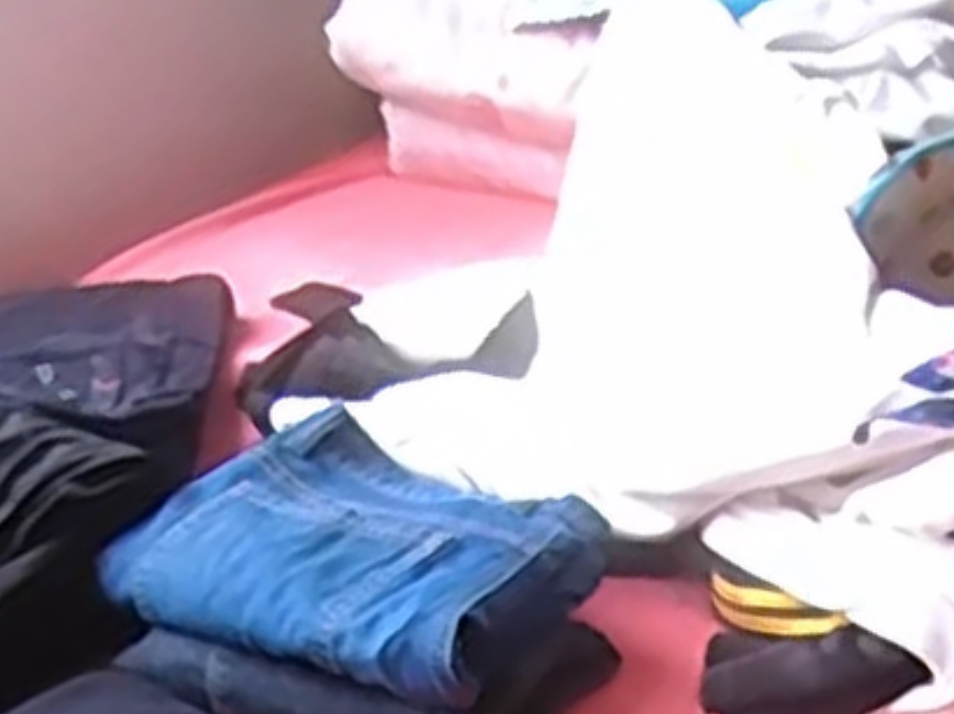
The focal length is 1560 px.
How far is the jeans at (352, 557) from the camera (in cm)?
89.4
